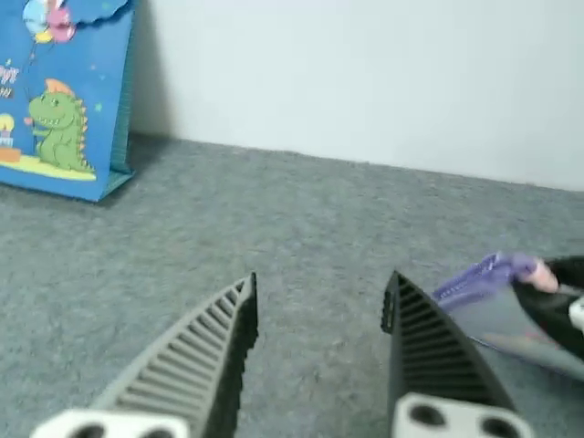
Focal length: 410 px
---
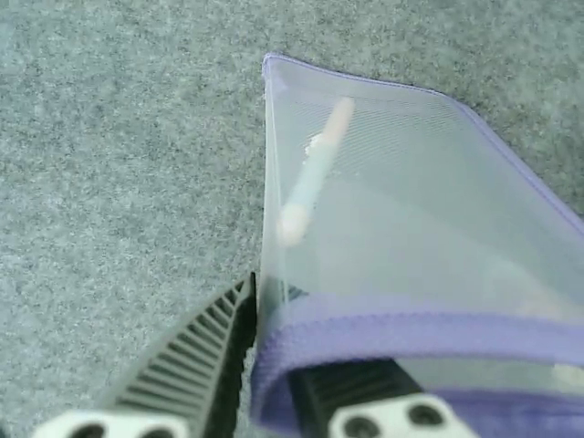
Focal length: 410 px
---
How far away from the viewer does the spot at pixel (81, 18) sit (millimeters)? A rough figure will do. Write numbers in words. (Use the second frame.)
Two hundred fifty-six millimetres
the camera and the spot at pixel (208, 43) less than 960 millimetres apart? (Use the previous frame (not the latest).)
Yes
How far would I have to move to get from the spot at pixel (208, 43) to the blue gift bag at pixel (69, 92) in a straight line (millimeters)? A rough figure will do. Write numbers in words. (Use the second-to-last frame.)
One hundred sixty-eight millimetres
